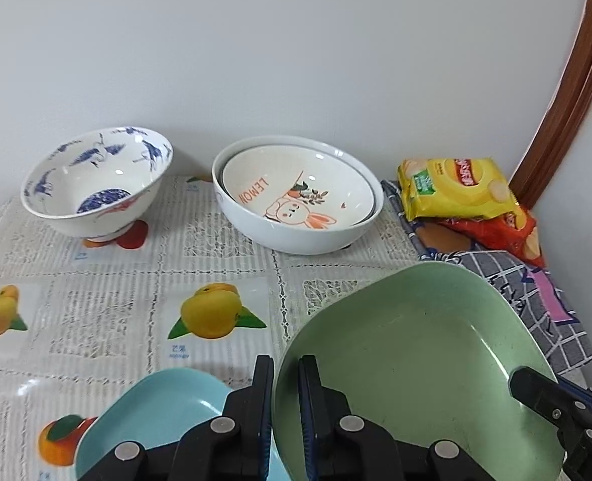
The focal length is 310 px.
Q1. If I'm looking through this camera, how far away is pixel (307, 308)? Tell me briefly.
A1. I'd say 0.298 m.

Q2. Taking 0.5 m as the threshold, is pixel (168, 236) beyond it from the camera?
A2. No.

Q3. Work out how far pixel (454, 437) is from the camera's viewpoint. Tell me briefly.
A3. It's roughly 0.119 m from the lens.

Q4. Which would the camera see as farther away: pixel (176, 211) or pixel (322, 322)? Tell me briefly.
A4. It's pixel (176, 211).

